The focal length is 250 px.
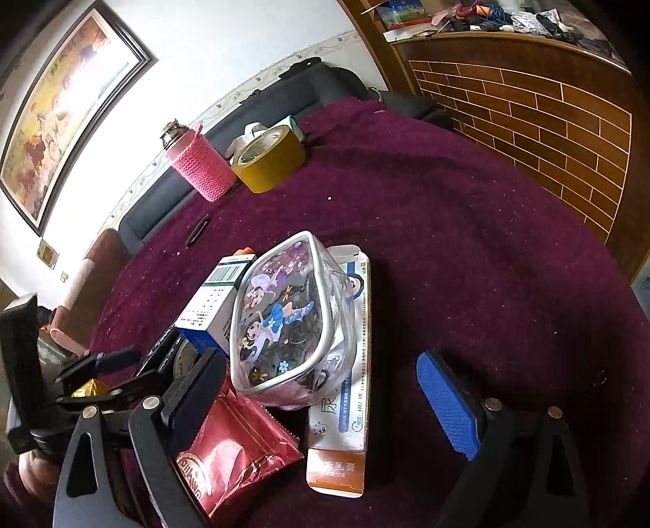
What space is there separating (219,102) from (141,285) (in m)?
1.344

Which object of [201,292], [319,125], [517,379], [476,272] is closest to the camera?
[517,379]

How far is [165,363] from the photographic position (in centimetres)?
18.3

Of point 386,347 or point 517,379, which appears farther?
point 386,347

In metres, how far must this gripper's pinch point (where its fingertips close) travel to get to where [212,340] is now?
0.070

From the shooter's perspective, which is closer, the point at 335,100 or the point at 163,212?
the point at 335,100

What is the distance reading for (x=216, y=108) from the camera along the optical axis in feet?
3.838

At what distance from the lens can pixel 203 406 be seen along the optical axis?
8.2 centimetres

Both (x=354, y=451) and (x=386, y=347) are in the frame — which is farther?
(x=386, y=347)

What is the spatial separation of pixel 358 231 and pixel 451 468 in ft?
0.554

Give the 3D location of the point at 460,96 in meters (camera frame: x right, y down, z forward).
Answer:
(0.495, -0.652, 0.602)

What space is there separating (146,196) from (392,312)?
171.9 centimetres

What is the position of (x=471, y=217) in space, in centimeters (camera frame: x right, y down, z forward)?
(10.0, -4.2, 14.1)

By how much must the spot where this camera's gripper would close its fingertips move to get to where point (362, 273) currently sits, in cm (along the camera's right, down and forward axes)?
(2.2, -4.1, 1.2)

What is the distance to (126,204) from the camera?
1.374m

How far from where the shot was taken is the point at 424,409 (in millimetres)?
99

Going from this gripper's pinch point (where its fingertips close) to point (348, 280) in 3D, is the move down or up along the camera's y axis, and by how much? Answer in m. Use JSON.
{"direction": "up", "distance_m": 0.036}

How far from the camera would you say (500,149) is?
0.595m

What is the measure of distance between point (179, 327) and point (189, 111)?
1.629 m

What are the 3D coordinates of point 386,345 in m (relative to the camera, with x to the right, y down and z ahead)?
(0.035, 0.035, 0.128)

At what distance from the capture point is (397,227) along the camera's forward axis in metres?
0.172

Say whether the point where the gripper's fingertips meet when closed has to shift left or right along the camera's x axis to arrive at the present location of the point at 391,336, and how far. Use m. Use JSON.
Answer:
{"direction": "right", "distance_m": 0.037}

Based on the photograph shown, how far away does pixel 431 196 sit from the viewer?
17.0cm

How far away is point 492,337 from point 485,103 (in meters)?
0.843

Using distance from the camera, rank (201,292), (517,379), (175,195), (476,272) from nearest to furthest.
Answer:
1. (517,379)
2. (476,272)
3. (201,292)
4. (175,195)

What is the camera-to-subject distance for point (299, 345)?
0.102 meters

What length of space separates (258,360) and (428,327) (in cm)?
8.7
